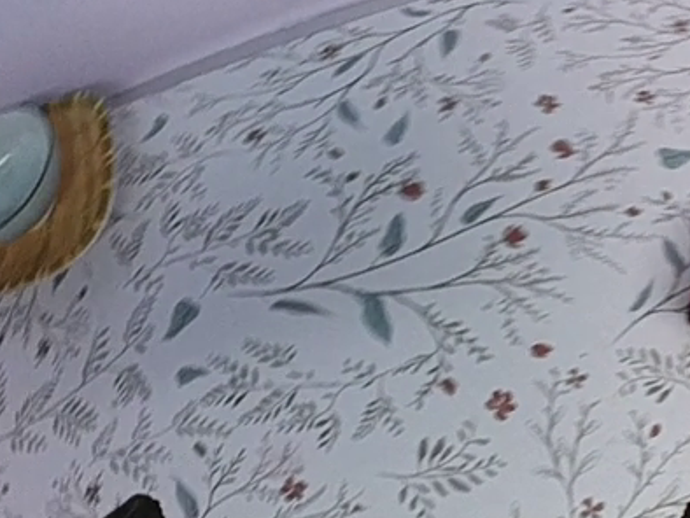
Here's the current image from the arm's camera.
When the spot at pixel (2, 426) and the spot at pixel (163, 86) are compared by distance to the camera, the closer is the spot at pixel (2, 426).
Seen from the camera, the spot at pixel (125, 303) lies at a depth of 39.8 centimeters.
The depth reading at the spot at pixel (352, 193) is 39.5 centimeters.
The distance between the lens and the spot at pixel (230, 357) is 36.7 centimeters.
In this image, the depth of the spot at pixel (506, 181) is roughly 37.5 centimeters.
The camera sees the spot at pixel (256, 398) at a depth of 35.3 centimeters.
